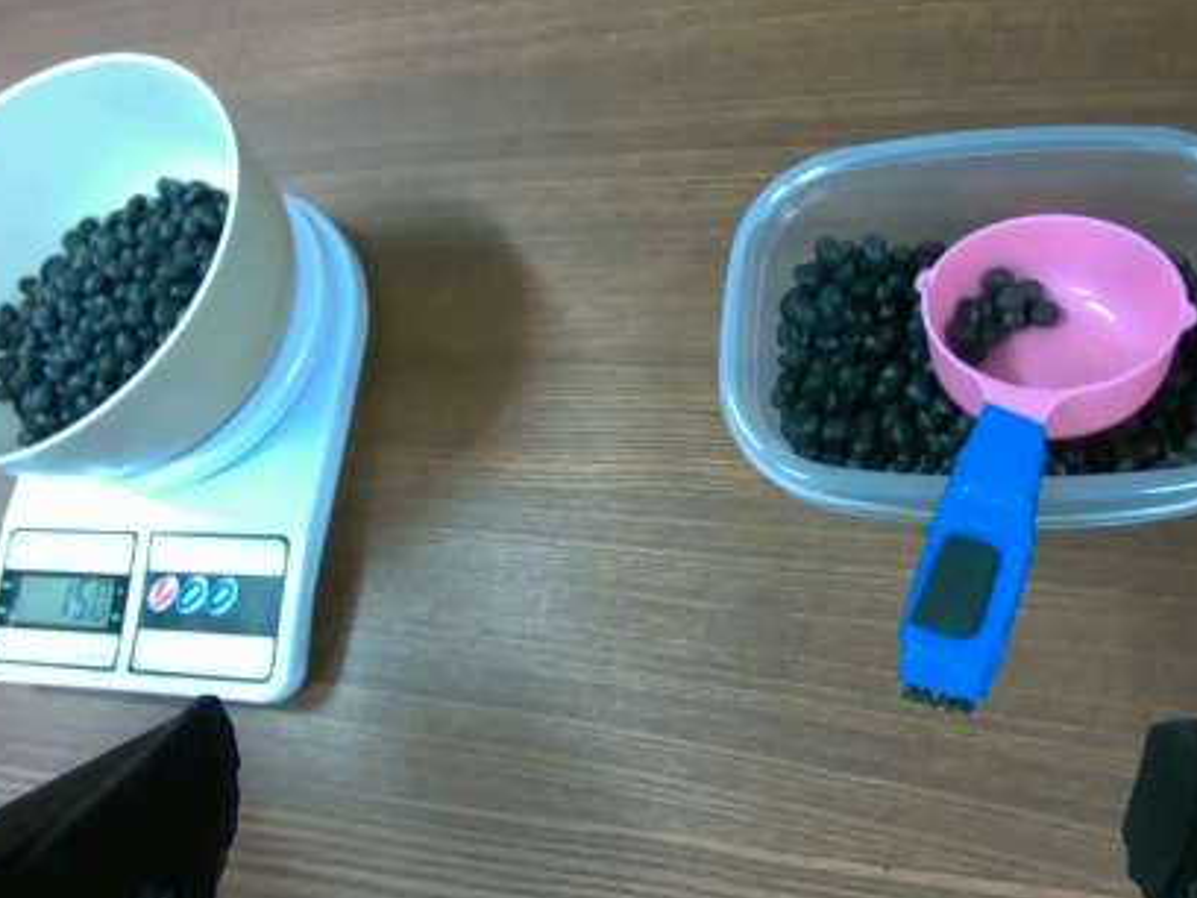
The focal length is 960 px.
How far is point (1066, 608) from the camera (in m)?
0.310
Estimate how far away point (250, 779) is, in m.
0.360
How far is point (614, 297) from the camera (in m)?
0.392
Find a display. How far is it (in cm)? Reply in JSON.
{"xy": [60, 597], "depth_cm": 38.7}
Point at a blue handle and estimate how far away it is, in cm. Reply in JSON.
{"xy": [975, 564], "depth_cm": 23.3}
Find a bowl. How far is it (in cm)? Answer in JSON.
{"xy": [112, 121], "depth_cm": 38.6}
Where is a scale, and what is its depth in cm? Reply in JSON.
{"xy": [154, 591], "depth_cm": 37.5}
